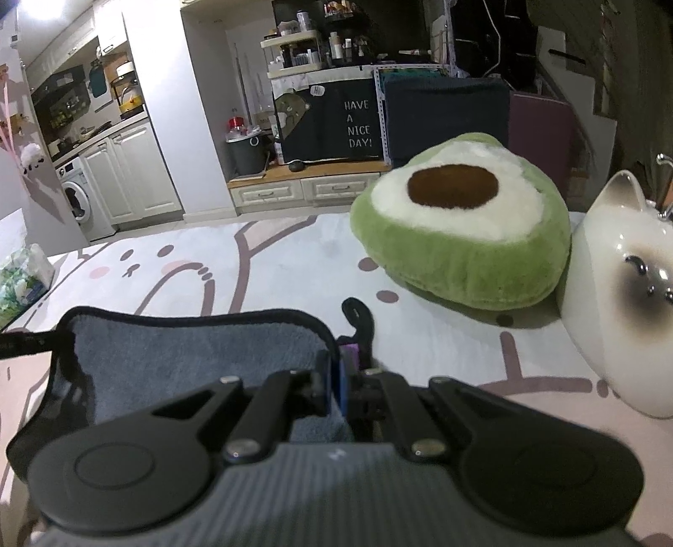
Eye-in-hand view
Could you estimate how far the spot at pixel x=293, y=227 is from the camera? Around 346mm
Any idea how far the spot at pixel x=540, y=371 is from the spot at pixel x=293, y=227? Around 282mm
So how far away from us is the spot at pixel x=326, y=123 in this picture? Around 1660mm
what's the gap in depth from the spot at pixel x=540, y=371 to the spot at pixel x=398, y=282 Around 84mm
please estimate depth for the spot at pixel x=216, y=141 Around 1729mm
Am I right that the spot at pixel x=427, y=146 is closer to the camera than the spot at pixel x=542, y=296, or not? Write 1 for yes and 0 for no. 0
